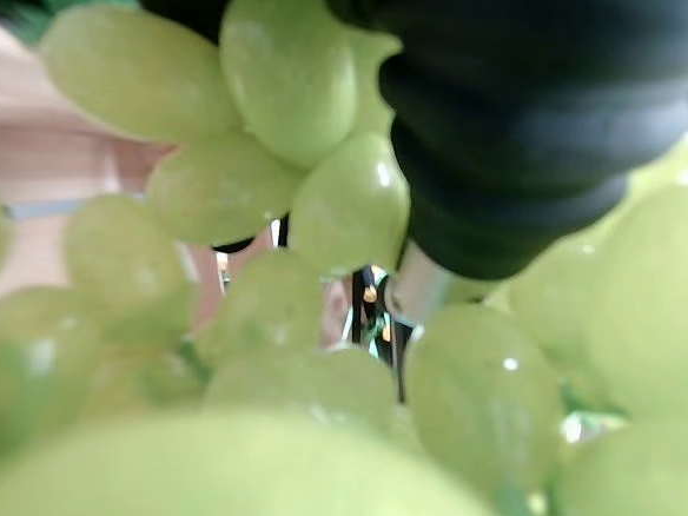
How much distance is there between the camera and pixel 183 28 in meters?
0.07

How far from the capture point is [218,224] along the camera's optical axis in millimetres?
86

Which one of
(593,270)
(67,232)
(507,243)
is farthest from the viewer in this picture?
(67,232)

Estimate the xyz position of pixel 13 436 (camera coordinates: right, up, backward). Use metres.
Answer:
(-0.072, -0.039, -0.077)

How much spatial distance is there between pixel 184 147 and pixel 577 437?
0.11m

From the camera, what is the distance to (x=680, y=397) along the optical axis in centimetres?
6.8

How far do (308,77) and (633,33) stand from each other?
0.158 feet

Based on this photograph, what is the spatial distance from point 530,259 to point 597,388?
0.124 feet

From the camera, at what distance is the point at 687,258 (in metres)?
0.07

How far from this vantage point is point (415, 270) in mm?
83

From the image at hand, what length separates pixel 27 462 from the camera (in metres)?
0.07

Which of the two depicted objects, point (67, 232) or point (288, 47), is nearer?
point (288, 47)

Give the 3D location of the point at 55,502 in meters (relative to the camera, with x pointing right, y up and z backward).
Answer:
(-0.052, -0.044, -0.064)

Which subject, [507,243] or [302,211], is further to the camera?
[302,211]

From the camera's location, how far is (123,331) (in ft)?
0.34

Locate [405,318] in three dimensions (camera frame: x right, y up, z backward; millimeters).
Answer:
(17, -16, -98)

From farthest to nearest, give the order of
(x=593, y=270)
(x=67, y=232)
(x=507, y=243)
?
(x=67, y=232) > (x=593, y=270) > (x=507, y=243)

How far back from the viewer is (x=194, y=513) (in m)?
0.06

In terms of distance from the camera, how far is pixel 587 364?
82 millimetres

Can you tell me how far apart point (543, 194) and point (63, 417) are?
0.368 ft

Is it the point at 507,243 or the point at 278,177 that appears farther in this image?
the point at 278,177

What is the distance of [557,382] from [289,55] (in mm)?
88

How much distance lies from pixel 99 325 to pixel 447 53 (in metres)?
0.11
